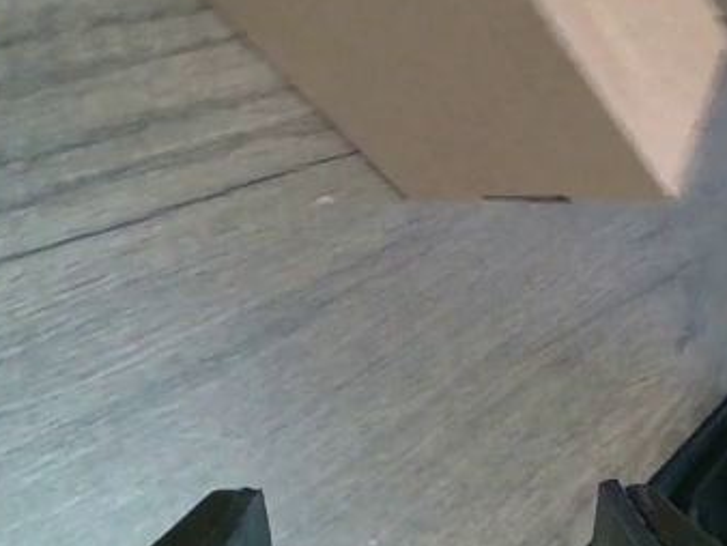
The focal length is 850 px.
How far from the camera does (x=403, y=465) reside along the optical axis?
0.264 metres

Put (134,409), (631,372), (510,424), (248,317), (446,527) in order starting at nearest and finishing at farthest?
(134,409)
(248,317)
(446,527)
(510,424)
(631,372)

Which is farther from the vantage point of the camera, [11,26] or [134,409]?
[134,409]

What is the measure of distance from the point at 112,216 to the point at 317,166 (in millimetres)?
62

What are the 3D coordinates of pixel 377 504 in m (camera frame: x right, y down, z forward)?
(0.005, 0.069, 0.256)

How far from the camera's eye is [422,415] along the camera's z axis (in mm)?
269

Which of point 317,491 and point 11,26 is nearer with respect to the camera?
point 11,26

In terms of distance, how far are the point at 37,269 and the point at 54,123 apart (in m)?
0.032

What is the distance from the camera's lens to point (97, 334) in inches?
7.76

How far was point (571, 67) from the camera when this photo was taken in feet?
0.553

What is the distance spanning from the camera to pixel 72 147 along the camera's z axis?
0.629 feet

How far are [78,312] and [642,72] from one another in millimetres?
136

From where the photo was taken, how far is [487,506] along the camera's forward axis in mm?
292

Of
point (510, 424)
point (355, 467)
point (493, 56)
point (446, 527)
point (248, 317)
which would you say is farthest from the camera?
point (510, 424)

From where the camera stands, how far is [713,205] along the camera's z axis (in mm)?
410

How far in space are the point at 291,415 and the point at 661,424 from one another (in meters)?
0.210

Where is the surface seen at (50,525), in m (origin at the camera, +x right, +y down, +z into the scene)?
(-0.068, 0.055, 0.191)

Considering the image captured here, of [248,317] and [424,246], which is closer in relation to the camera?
[248,317]

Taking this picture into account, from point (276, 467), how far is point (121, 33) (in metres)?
0.118

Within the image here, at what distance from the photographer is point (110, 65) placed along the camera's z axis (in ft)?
0.648

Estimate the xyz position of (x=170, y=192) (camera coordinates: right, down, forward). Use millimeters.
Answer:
(-47, -20, 209)

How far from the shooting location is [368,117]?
227 millimetres

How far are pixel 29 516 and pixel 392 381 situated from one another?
11.0cm
